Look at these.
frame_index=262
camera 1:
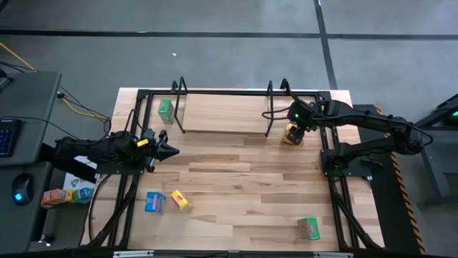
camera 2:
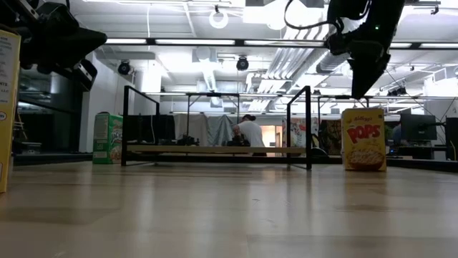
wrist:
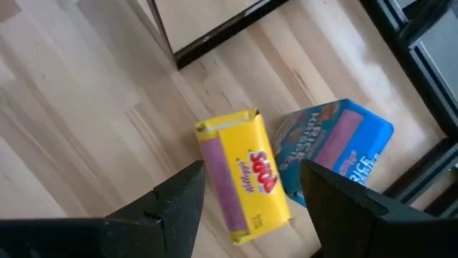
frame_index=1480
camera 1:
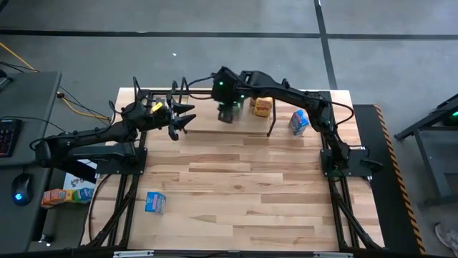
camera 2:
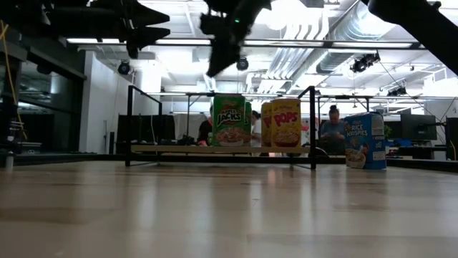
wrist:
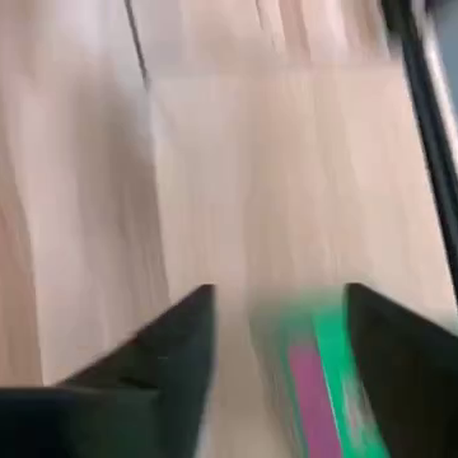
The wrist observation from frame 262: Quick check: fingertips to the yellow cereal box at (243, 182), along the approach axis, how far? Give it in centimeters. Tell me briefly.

2.7 centimeters ahead.

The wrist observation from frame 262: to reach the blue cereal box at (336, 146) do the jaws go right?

yes

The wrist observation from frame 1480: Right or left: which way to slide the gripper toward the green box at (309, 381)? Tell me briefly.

right

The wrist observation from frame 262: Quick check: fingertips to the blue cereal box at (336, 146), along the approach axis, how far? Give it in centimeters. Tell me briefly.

3.2 centimeters or so.

